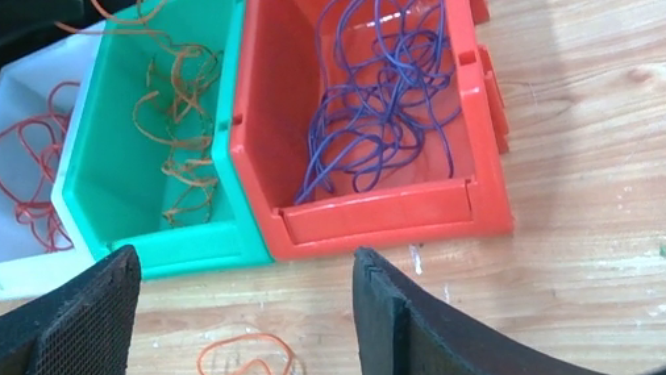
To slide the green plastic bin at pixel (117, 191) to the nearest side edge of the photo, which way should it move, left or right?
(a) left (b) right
(a) left
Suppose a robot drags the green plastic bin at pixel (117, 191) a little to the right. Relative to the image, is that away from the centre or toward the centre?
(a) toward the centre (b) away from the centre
(a) toward the centre
